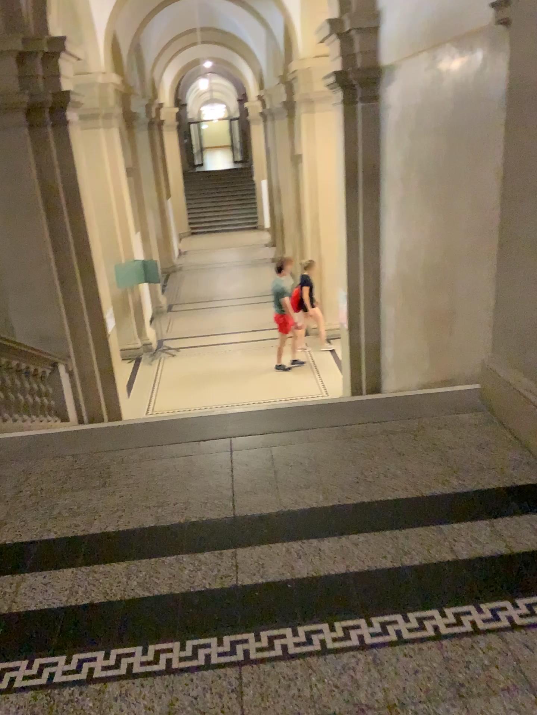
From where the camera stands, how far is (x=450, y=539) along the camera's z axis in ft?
7.40

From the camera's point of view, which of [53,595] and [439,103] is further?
[439,103]

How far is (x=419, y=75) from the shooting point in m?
4.46

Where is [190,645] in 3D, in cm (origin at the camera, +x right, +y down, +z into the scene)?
(-24, 93, 188)

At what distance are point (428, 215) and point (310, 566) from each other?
319cm

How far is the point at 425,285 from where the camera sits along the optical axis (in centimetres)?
475

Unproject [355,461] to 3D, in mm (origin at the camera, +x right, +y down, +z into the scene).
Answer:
(420, 532, 2848)

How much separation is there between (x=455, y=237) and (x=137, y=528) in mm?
3118

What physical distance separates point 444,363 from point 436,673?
129 inches

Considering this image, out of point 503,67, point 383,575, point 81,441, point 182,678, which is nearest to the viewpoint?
point 182,678

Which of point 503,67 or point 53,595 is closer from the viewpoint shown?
point 53,595

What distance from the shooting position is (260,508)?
2547 millimetres

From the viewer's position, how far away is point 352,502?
8.31 ft

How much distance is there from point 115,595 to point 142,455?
3.25ft

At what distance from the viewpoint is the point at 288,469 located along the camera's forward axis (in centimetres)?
283

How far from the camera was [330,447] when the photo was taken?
2990 mm

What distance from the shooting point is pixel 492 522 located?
2.33 meters

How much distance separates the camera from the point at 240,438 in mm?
3129

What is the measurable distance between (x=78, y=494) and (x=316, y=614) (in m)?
1.30

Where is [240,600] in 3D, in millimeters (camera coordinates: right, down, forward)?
(-92, 861, 2043)

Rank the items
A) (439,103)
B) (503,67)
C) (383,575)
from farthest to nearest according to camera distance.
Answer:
(439,103)
(503,67)
(383,575)

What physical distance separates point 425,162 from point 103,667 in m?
3.95

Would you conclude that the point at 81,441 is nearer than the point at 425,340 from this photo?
Yes
